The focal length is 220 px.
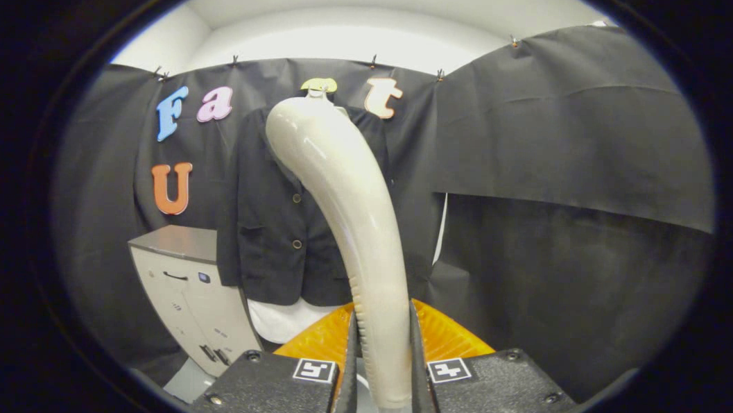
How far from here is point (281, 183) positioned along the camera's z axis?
535mm

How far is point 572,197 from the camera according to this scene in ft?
1.208

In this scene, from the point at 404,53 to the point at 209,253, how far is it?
1.558 metres

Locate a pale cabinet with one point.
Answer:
(187, 294)

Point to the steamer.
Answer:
(354, 239)

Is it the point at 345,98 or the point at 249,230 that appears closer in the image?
the point at 249,230

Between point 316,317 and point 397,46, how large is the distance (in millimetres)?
1650

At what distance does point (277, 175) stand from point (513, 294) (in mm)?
890

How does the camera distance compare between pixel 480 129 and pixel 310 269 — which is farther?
pixel 480 129

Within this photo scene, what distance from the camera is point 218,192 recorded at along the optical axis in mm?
907

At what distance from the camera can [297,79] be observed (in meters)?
0.900

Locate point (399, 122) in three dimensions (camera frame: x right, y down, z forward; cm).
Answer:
(15.9, -48.7, 104.7)

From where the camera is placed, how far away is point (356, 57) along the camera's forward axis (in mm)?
996

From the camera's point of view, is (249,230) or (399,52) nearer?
(249,230)

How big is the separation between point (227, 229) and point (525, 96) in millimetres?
961

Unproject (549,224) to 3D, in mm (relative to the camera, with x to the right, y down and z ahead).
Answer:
(552, 59, 508)

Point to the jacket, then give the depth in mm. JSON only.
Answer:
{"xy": [281, 224], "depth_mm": 530}

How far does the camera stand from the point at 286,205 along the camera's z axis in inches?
21.03

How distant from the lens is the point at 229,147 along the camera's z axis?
0.875m

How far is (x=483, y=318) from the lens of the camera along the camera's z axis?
0.750m
